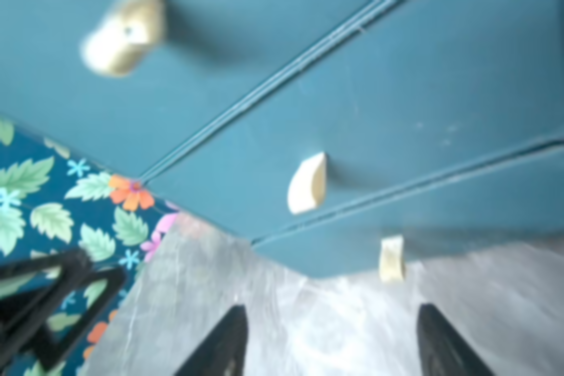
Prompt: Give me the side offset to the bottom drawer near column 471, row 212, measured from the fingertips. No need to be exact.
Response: 3 in right.

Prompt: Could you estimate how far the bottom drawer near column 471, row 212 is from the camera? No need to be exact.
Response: 5 in.

